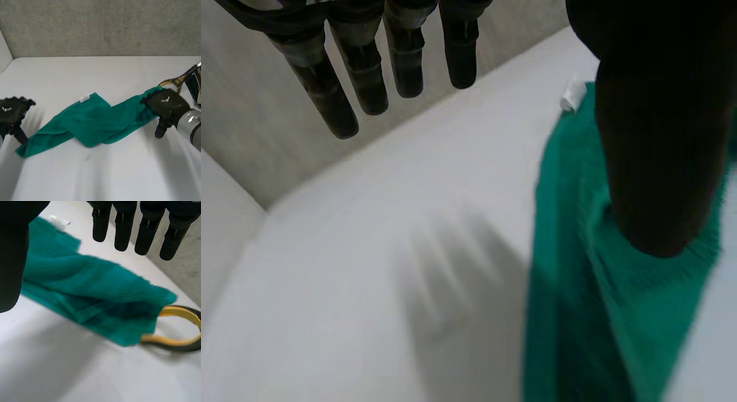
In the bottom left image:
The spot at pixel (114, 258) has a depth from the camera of 507 mm.
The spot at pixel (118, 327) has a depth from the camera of 285 mm.
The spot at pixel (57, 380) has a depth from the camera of 181 mm.
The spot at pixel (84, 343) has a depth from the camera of 231 mm.
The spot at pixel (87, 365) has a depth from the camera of 211 mm.
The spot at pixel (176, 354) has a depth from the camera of 328 mm.
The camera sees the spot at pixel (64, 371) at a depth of 192 mm.
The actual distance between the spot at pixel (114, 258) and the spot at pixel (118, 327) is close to 284 mm.
